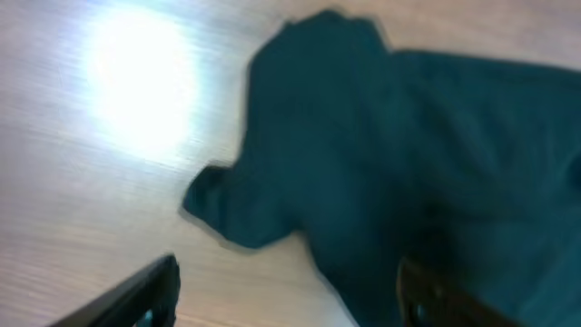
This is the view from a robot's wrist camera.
**Question:** Under 13 centimeters from the camera, the spot at 442,212? Return a boolean.
**Answer:** False

**Question:** Could you estimate how far the spot at 273,118 is from the camera?
**Answer:** 27.1 centimeters.

**Question:** Work out how far the spot at 206,185 is from the camera's viewpoint.
**Answer:** 26.9 centimeters.

**Question:** Say the depth of the spot at 376,185.
**Answer:** 28.6 centimeters.

**Question:** Depth reading at the spot at 261,296?
**Answer:** 29.1 centimeters.

**Question:** camera to the spot at 389,83 distance pls
**Answer:** 27.6 centimeters.

